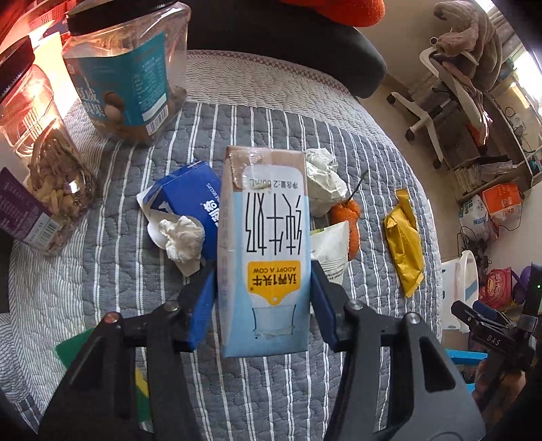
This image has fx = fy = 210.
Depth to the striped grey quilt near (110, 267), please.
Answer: 5.6 in.
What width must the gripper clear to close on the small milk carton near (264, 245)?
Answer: 1.8 in.
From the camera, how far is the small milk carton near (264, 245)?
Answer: 4.0 in.
